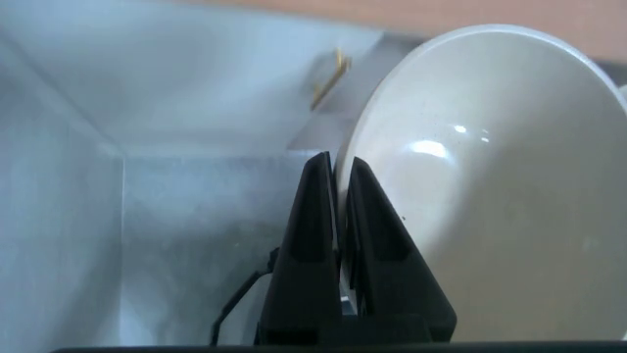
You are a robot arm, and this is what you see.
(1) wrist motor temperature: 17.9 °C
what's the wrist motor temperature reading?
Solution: 17.9 °C
(2) Work out how far the cream bowl at pixel column 490, row 186 is from the camera's viewpoint. Answer in a sentence.
Solution: That's 17.1 centimeters.
(3) Of the two, the spot at column 241, row 46 and the spot at column 163, row 274, which is closest to the camera? Answer in a sentence.
Solution: The spot at column 241, row 46 is closest.
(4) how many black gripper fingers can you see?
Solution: there are two black gripper fingers.
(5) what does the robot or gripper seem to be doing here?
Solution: it seems to be holding a round, pale dish by its rim.
(6) Determine the additional camera distance of the spot at column 172, row 176 over the spot at pixel column 332, row 77. Answer in a sentence.
Solution: It's 47.4 centimeters farther away.
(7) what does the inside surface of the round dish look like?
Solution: smooth and glossy, with bright reflections
